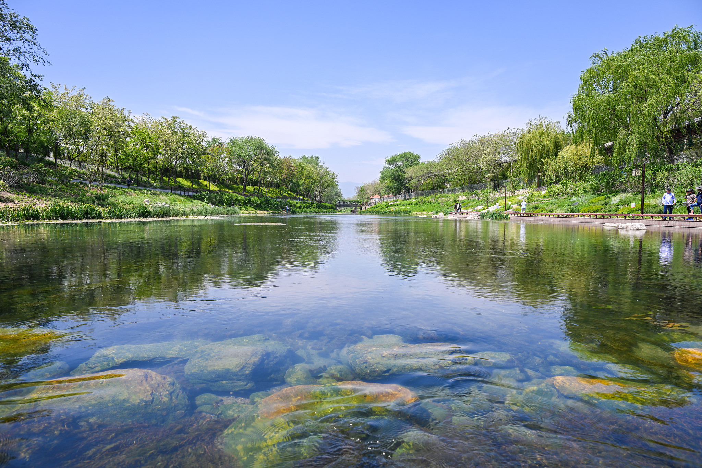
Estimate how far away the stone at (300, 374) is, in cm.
240.0
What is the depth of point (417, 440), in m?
1.595
